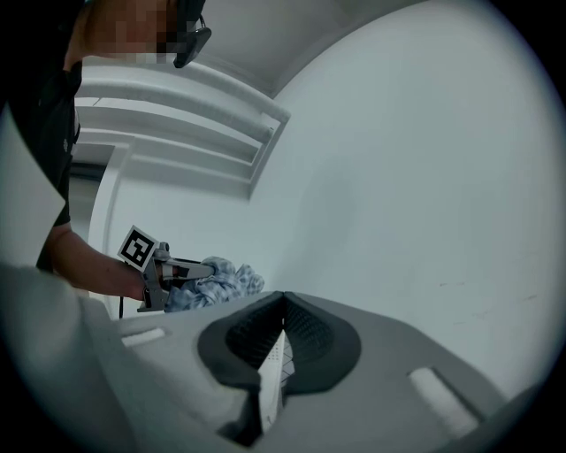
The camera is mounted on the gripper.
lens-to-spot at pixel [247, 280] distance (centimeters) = 34.7
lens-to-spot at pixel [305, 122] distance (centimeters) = 64.4
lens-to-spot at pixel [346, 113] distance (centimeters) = 44.5
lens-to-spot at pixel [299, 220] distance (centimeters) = 61.1
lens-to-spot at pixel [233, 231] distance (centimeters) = 95.9
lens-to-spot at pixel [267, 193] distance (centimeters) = 86.1
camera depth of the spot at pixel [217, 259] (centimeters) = 29.9
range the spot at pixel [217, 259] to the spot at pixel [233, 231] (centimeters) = 69.6
